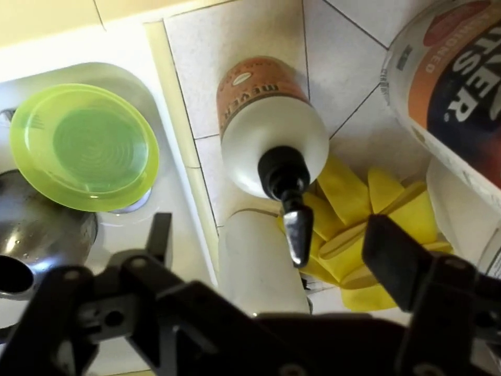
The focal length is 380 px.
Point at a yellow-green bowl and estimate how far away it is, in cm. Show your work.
Position in the image: (82, 139)
Edge pixels: (10, 147), (157, 147)
Span in pixels = 157 − 10 = 147 px
Real span ≈ 18.1 cm
Distance from the camera = focal length × real span / span in pixels = 380 × 18.1 / 147 = 46.8 cm
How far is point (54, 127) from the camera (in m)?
0.484
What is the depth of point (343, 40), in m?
0.310
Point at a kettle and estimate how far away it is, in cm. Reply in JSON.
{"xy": [24, 236], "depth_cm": 52.7}
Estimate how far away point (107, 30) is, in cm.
30.3
